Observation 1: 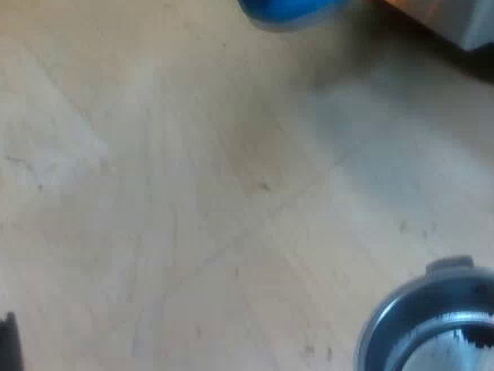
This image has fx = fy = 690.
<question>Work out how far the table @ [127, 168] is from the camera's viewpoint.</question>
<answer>308 millimetres</answer>
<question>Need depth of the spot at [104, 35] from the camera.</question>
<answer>373 millimetres</answer>
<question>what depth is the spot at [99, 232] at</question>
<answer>288 millimetres</answer>
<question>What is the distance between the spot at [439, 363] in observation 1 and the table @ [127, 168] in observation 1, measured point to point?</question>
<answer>160 millimetres</answer>
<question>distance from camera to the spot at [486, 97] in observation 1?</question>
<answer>287 millimetres</answer>
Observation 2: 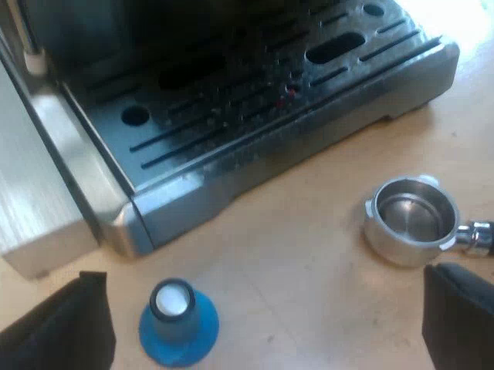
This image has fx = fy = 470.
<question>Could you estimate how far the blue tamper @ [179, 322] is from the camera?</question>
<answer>249 millimetres</answer>
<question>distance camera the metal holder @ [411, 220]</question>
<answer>348 millimetres</answer>
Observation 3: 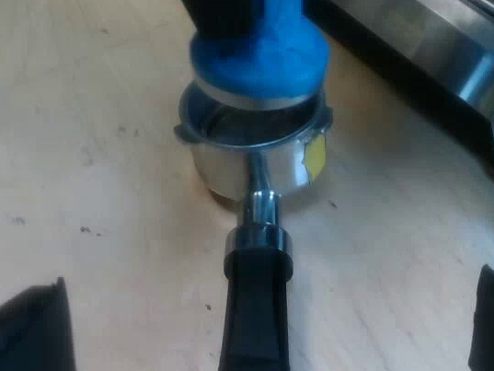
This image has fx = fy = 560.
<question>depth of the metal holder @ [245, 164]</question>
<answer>219 millimetres</answer>
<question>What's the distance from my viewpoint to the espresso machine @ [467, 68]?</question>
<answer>257 millimetres</answer>
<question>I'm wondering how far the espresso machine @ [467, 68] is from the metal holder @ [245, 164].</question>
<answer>117 millimetres</answer>
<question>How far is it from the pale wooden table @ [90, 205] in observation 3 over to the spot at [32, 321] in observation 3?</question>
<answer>159 millimetres</answer>
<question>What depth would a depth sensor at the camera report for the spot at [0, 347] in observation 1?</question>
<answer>95 millimetres</answer>
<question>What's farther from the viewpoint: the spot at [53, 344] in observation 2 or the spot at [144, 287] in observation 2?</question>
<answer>the spot at [144, 287] in observation 2</answer>
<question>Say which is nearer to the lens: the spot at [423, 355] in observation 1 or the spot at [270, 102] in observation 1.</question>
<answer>the spot at [423, 355] in observation 1</answer>
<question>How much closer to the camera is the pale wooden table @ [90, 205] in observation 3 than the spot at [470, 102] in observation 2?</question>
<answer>195 millimetres</answer>
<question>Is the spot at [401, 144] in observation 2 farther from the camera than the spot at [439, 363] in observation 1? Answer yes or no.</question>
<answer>yes</answer>
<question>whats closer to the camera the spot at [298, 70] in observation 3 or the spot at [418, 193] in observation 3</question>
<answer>the spot at [298, 70] in observation 3</answer>
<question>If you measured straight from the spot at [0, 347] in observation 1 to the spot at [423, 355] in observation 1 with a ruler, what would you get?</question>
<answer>149 millimetres</answer>
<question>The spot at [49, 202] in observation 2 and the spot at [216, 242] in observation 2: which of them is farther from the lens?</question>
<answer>the spot at [216, 242] in observation 2</answer>
